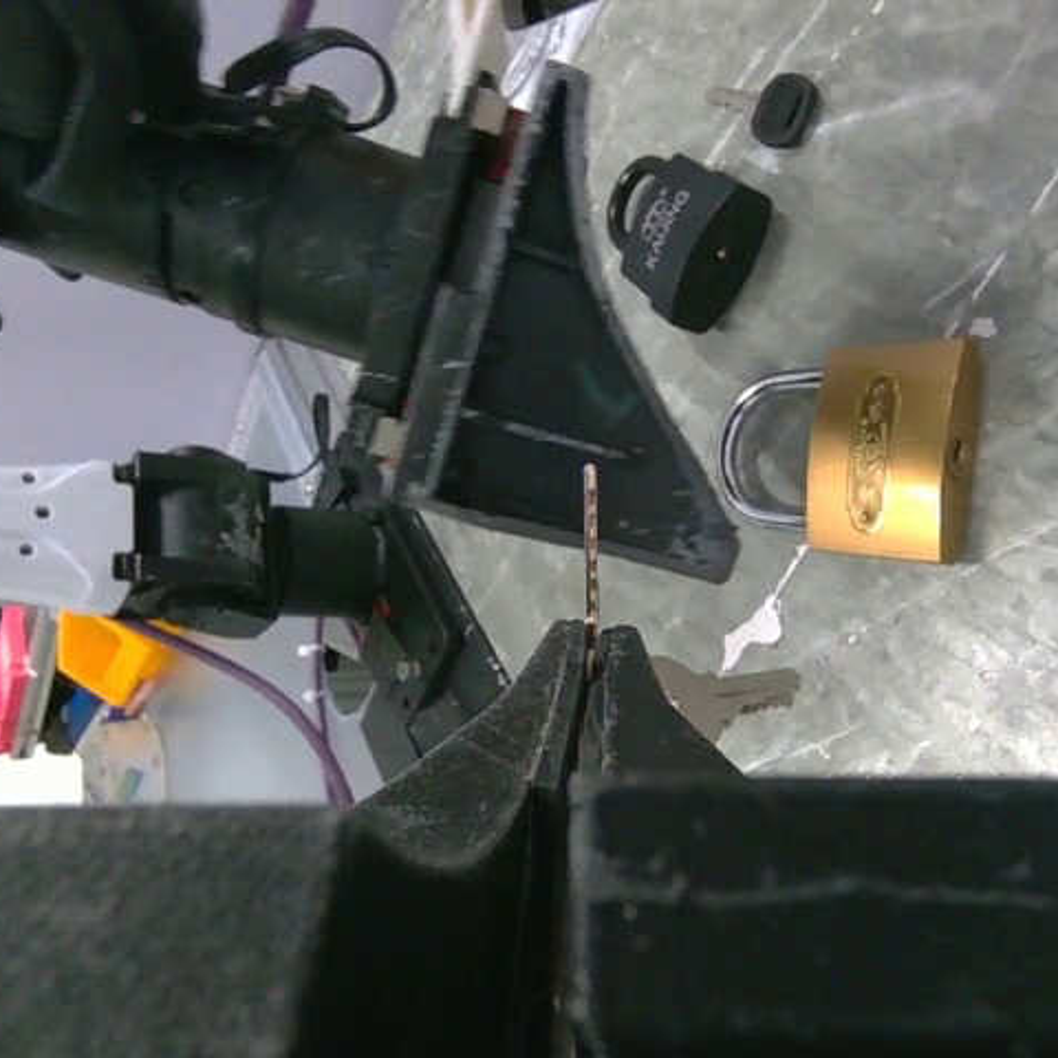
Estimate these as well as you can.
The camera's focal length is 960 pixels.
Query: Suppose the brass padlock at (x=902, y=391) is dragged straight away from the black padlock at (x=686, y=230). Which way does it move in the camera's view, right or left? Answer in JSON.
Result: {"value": "right"}
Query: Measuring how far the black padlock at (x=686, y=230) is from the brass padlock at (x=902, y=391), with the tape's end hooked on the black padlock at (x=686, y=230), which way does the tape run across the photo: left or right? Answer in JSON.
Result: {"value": "right"}
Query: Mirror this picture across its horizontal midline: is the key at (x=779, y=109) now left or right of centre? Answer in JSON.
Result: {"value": "right"}
